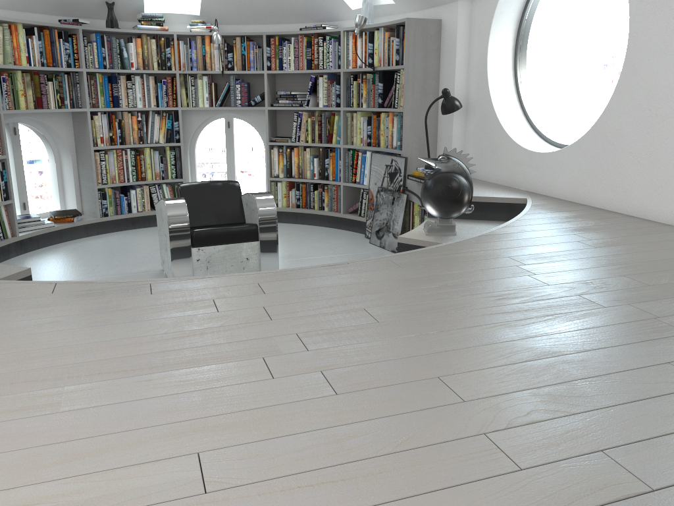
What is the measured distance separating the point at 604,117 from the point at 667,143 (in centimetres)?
50

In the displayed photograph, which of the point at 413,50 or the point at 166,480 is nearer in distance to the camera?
the point at 166,480

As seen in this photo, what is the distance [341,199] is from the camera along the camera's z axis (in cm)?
619

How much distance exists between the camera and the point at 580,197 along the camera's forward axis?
12.8 ft

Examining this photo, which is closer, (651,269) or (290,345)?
(290,345)

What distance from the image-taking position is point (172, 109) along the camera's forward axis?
6.25m

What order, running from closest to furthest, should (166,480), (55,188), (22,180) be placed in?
(166,480)
(22,180)
(55,188)

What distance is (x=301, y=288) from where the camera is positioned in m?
2.19

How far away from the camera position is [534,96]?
21488 millimetres

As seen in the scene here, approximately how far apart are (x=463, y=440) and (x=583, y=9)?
32.6 meters

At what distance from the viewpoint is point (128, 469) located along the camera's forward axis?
113 cm

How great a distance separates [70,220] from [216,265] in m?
2.28

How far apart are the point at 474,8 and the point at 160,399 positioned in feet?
14.7

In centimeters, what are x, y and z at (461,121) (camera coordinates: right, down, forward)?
(109, -100, 514)

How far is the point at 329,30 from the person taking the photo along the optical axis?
5882 mm

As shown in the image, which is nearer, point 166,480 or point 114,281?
point 166,480

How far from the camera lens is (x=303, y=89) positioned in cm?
650

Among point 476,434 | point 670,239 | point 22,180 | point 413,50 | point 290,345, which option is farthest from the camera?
point 22,180

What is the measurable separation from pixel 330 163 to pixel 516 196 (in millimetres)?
2503

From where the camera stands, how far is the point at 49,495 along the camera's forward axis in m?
1.05

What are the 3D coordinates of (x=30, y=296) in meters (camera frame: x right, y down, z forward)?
(-1.10, 0.22, 2.10)

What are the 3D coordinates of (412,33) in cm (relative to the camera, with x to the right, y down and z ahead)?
(66, -176, 510)

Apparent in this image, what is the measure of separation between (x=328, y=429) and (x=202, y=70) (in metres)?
5.65
